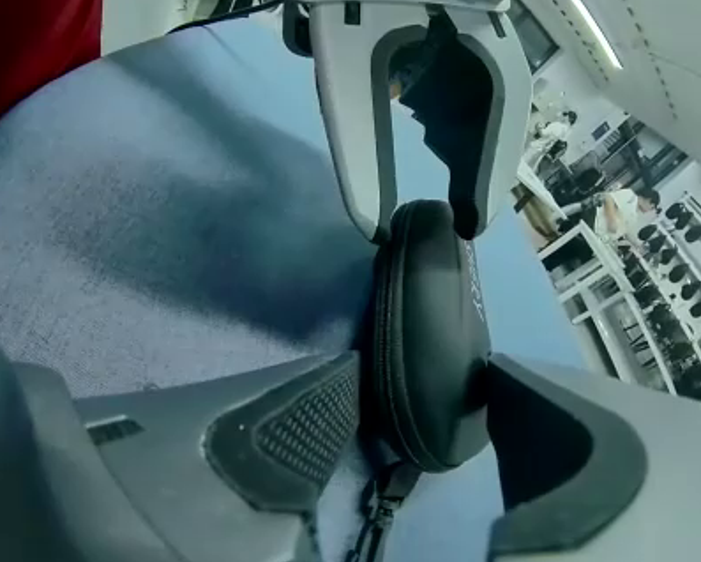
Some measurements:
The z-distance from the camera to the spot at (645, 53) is 117 centimeters.
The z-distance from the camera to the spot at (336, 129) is 9 centimeters.
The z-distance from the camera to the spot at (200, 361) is 11 centimeters.
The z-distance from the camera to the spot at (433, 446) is 10 centimeters.
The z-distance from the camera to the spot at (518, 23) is 262 centimeters.
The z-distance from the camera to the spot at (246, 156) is 18 centimeters.
